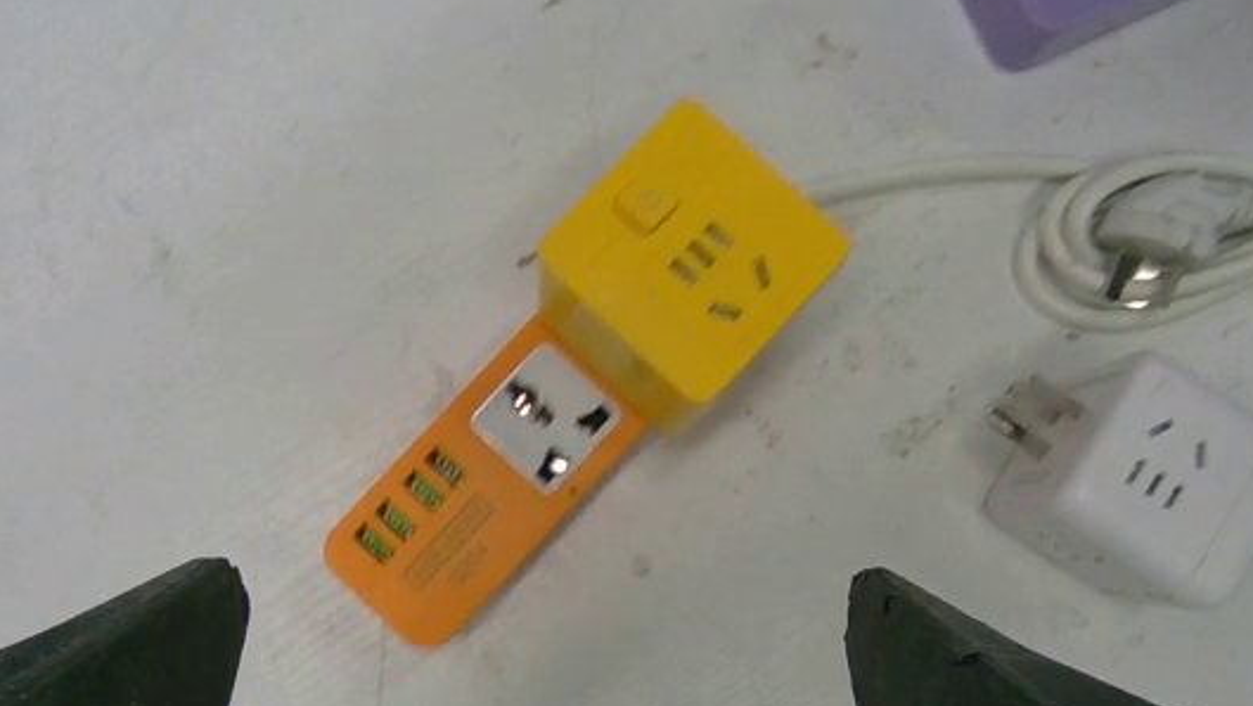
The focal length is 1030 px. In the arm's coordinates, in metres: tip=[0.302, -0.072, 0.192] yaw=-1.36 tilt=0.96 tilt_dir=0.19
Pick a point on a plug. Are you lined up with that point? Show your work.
Plug: pixel (1149, 477)
Where the gripper would land if lowered straight down: (549, 564)
Gap right in the image ≈ 0.169 m
Gap up in the image ≈ 0.025 m
Image right, in the arm's axes = (cos(yaw), sin(yaw)) = (cos(-1.36), sin(-1.36)) = (0.209, -0.978)
Image up, in the arm's axes = (-sin(yaw), cos(yaw)) = (0.978, 0.209)
Move = gap right × image right + gap up × image up = 0.169 × (0.209, -0.978) + 0.025 × (0.978, 0.209) = (0.060, -0.160) m
Goal = tip + move = (0.302, -0.072) + (0.060, -0.160) = (0.362, -0.232) m
Distance to move = √(0.060² + (-0.160)²) = 0.171 m
Lined up (within 0.02 m)? 0.171 ≥ 0.02, so no
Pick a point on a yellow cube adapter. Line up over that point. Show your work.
Yellow cube adapter: pixel (697, 252)
Where the gripper would land if lowered straight down: (549, 564)
Gap right in the image ≈ 0.037 m
Gap up in the image ≈ 0.078 m
Image right, in the arm's axes = (cos(yaw), sin(yaw)) = (cos(-1.36), sin(-1.36)) = (0.209, -0.978)
Image up, in the arm's axes = (-sin(yaw), cos(yaw)) = (0.978, 0.209)
Move = gap right × image right + gap up × image up = 0.037 × (0.209, -0.978) + 0.078 × (0.978, 0.209) = (0.084, -0.020) m
Goal = tip + move = (0.302, -0.072) + (0.084, -0.020) = (0.386, -0.092) m
Distance to move = √(0.084² + (-0.020)²) = 0.086 m
Lined up before moving (within 0.02 m)? 0.086 ≥ 0.02, so no
